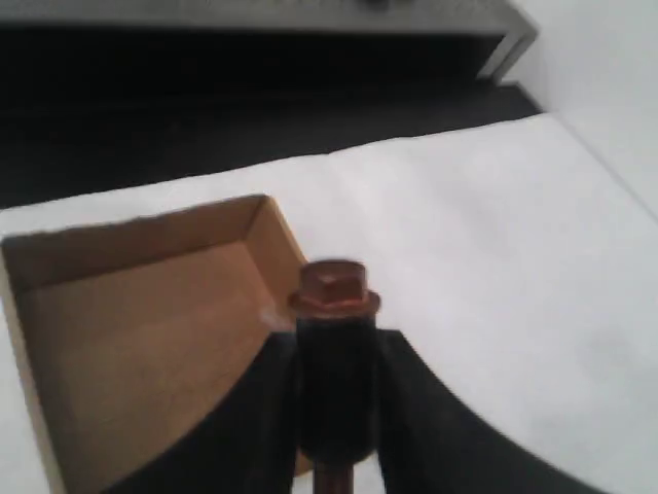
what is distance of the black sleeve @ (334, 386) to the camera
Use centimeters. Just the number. 10.2
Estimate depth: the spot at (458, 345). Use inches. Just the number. 14.6
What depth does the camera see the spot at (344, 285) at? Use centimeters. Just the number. 10.3
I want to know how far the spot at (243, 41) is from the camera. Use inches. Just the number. 16.0
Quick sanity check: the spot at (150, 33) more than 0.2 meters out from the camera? Yes.
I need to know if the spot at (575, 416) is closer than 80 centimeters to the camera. Yes.
